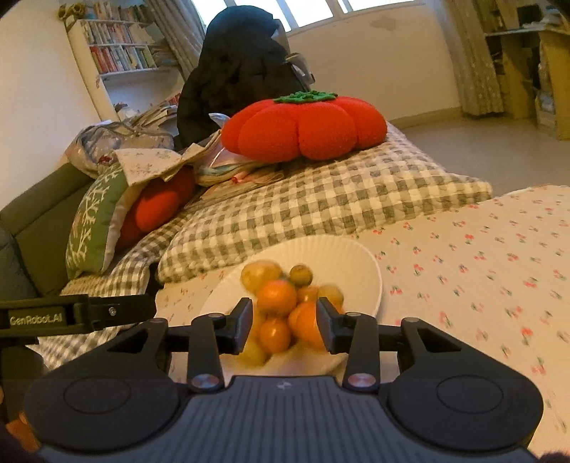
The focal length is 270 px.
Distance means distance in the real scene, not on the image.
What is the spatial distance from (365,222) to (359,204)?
27mm

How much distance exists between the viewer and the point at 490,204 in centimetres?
29.8

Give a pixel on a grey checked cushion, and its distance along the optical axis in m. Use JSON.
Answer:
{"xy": [320, 199], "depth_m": 0.403}

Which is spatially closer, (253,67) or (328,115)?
(328,115)

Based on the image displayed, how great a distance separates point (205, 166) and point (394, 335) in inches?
26.87

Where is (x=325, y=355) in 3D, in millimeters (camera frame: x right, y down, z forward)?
(34, 95, 204)

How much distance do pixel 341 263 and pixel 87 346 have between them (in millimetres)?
437

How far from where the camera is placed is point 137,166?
0.582 metres

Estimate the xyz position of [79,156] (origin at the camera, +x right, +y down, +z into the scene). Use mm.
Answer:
(-811, -339, 780)

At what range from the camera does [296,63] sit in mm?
954

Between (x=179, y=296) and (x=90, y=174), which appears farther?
(x=90, y=174)

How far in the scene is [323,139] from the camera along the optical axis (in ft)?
1.478

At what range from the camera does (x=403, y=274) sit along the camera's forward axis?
0.286 metres

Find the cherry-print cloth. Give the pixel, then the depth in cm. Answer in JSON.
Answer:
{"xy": [481, 256], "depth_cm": 24.9}

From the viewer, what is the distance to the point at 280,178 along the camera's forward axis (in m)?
0.523

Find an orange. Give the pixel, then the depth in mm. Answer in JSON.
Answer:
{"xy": [302, 324], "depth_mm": 207}

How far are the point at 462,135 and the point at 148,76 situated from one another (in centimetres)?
240.0

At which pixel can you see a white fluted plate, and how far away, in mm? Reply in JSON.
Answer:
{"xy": [342, 256], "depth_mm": 302}

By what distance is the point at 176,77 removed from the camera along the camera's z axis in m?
1.924

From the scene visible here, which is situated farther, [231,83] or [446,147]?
[446,147]

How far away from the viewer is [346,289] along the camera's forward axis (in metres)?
0.271
